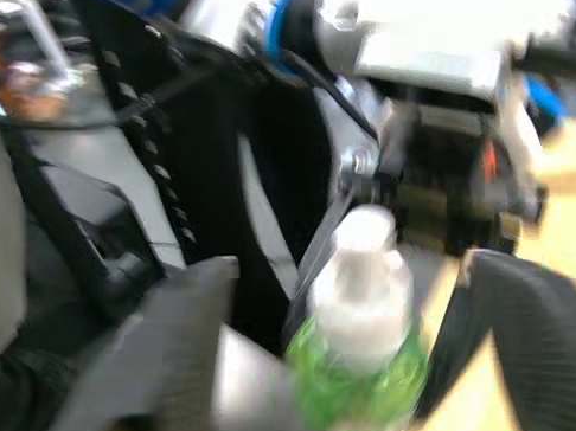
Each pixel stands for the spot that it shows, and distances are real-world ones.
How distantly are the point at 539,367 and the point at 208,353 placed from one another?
55mm

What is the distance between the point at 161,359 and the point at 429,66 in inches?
4.67

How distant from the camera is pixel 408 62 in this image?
0.481 ft

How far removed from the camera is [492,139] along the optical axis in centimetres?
16.4

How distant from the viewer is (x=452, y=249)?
176 millimetres

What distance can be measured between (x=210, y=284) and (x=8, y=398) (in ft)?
0.855

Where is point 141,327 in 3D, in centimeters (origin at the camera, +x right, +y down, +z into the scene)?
(-2.3, 1.8, 7.5)

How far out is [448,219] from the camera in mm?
172

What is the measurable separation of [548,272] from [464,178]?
0.294ft

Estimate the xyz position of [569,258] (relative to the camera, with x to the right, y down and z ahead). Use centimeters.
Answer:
(21.7, 3.3, 34.1)

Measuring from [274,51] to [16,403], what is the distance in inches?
10.57

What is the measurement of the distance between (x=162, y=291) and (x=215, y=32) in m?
0.267

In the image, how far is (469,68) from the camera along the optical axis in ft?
0.448

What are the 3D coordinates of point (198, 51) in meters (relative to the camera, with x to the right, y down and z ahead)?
(-0.063, -0.116, 0.330)

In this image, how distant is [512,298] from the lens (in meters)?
0.082

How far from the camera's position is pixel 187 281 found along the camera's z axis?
0.088 meters

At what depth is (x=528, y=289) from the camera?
79mm

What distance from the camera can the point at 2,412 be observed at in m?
0.276
